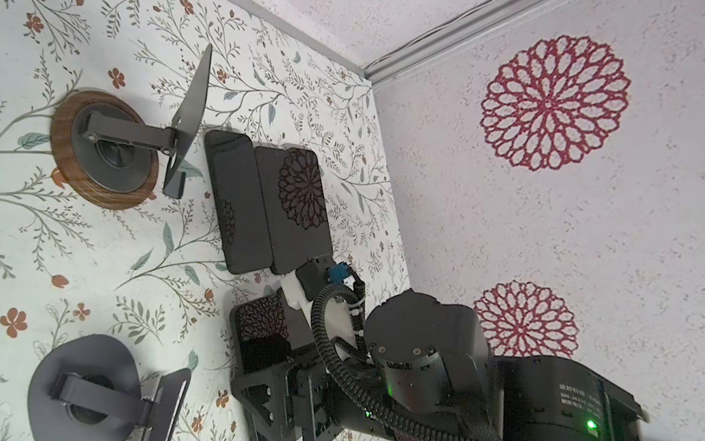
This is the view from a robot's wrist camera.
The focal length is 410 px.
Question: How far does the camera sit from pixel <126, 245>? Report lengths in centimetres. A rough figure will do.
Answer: about 30 centimetres

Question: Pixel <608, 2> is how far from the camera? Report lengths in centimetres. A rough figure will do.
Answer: about 78 centimetres

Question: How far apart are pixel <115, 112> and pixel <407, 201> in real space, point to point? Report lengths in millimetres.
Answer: about 679 millimetres

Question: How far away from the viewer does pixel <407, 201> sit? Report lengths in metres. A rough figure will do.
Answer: about 0.92 metres

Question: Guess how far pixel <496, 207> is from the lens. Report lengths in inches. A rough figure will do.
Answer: about 33 inches

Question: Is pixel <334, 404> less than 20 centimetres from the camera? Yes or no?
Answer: no

